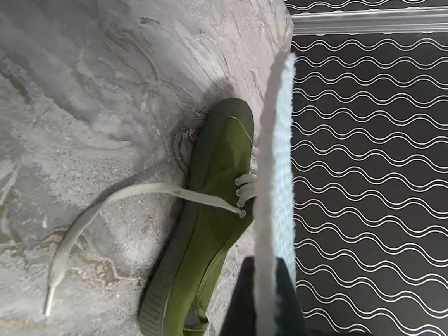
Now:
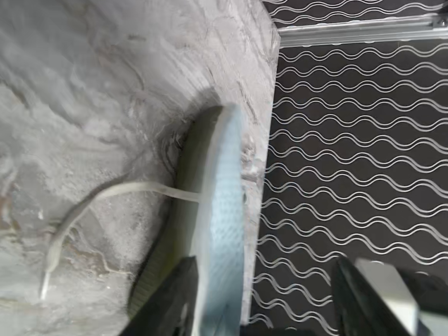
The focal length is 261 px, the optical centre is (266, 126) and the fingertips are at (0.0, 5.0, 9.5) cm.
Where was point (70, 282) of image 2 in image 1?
[78, 294]
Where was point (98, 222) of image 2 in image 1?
[107, 227]
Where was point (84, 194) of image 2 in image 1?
[92, 198]
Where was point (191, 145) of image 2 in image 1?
[204, 140]
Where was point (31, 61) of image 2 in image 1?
[33, 46]
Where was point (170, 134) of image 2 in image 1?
[183, 128]
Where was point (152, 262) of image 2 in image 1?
[163, 268]
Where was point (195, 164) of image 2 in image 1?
[208, 162]
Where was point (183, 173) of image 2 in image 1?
[196, 172]
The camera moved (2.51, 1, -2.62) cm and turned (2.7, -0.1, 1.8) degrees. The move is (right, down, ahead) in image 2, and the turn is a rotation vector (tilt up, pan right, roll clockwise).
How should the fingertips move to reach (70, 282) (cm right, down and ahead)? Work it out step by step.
In image 1: (78, 294)
Lens distortion: small
Corrected for the turn = (78, 294) rotated by (-2.7, 0.1, -1.8) degrees = (78, 318)
Parallax in y = 318 − 282 = 36 px
Pixels from centre = 318 − 126 = 192 px
Depth = (focal length × move down − pixels from centre × move ahead) / parallax = (261 × 1 − 192 × (-2.62)) / 36 = (261 − (-503.04)) / 36 = 764.04 / 36 = 21.2 cm
Right of the camera ≈ -15.9 cm
Down from the camera ≈ 11.9 cm
From the fingertips = (right, down, depth) − fingertips = (-15.9, 11.9, 21.2) − (0.0, 5.0, 9.5) = (-15.9, 6.9, 11.7) cm
Between the fingers? no
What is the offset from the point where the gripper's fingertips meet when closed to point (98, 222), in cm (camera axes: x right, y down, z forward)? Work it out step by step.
In image 1: (107, 227)
Lens distortion: small
Corrected for the turn = (107, 227) rotated by (-2.7, 0.1, -1.8) degrees = (108, 246)
Parallax in y = 246 − 222 = 24 px
Pixels from centre = 246 − 126 = 120 px
Depth = (focal length × move down − pixels from centre × move ahead) / parallax = (261 × 1 − 120 × (-2.62)) / 24 = (261 − (-314.4)) / 24 = 575.4 / 24 = 24.0 cm
Right of the camera ≈ -15.5 cm
Down from the camera ≈ 8.3 cm
From the fingertips = (right, down, depth) − fingertips = (-15.5, 8.3, 24.0) − (0.0, 5.0, 9.5) = (-15.5, 3.3, 14.5) cm
Between the fingers? no
